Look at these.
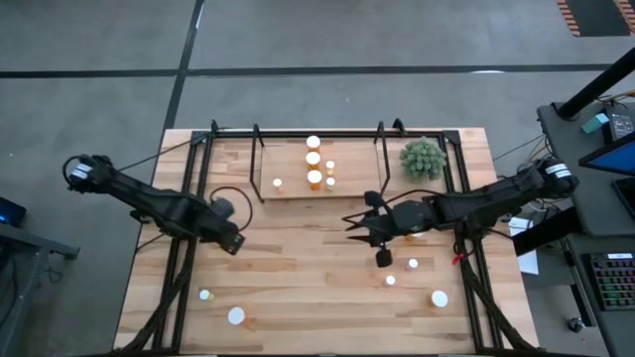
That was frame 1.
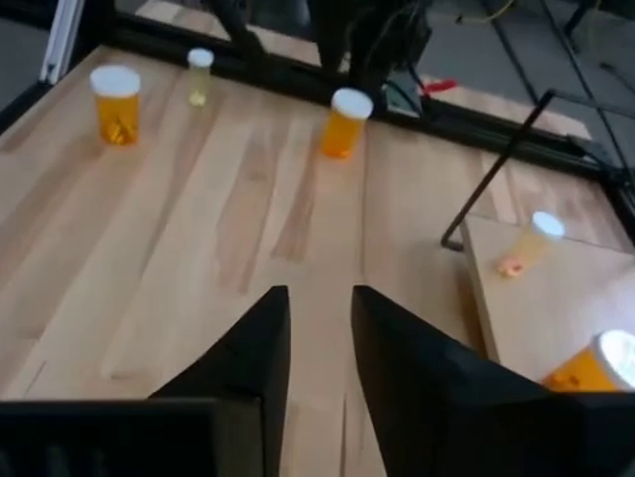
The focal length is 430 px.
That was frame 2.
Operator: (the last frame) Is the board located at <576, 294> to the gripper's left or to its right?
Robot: Right.
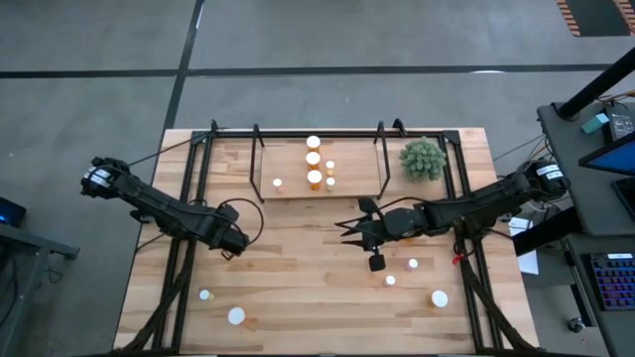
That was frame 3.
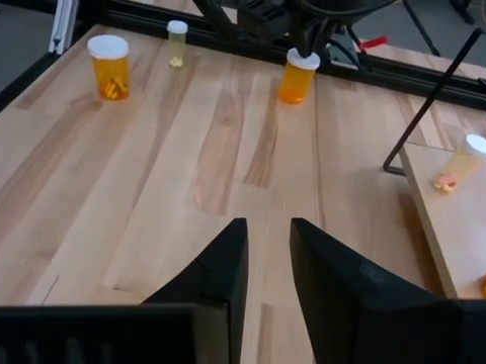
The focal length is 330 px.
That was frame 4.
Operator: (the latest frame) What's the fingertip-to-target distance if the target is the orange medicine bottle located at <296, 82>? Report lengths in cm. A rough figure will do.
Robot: 38 cm.
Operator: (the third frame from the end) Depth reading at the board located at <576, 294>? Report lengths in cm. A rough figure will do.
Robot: 38 cm.
